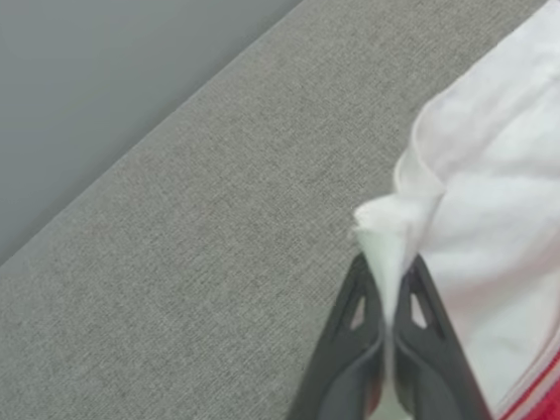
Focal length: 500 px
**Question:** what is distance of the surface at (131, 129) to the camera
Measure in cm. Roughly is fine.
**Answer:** 52

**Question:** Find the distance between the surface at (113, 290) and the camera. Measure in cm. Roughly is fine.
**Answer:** 24

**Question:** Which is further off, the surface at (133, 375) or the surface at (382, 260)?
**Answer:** surface at (133, 375)

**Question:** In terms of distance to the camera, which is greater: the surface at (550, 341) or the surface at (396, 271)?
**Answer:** surface at (550, 341)

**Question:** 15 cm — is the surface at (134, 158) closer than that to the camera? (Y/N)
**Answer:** N

